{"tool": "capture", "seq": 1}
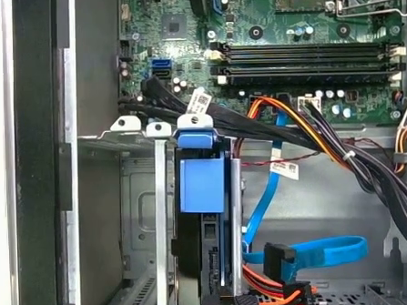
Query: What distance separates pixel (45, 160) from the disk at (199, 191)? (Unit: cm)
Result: 7.2
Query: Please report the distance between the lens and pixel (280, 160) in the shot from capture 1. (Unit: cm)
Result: 26.5
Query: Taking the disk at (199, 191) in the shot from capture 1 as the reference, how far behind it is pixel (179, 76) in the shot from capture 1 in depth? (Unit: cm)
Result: 14.5
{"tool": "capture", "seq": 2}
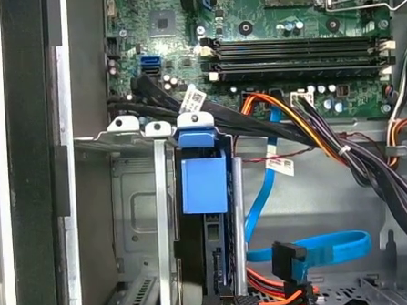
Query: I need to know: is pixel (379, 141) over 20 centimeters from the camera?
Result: yes
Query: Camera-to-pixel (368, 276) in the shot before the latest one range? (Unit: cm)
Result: 32.4
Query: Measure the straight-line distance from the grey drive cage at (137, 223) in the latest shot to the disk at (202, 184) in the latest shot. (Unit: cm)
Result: 17.0
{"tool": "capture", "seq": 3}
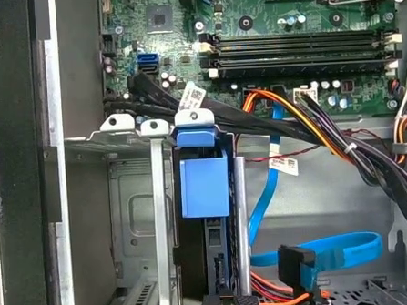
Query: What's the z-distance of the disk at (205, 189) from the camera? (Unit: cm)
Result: 16.0
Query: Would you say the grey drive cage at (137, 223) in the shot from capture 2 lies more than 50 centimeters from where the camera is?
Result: no
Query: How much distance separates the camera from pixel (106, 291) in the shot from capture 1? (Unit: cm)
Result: 26.3
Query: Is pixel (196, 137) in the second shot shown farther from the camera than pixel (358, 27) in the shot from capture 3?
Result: no
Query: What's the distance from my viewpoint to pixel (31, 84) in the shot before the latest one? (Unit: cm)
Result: 15.6
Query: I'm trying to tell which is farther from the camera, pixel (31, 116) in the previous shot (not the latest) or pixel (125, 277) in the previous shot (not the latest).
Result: pixel (125, 277) in the previous shot (not the latest)
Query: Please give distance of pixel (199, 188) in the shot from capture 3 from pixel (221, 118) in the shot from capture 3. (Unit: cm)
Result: 8.6
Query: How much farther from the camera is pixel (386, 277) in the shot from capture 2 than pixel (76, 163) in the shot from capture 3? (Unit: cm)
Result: 9.9
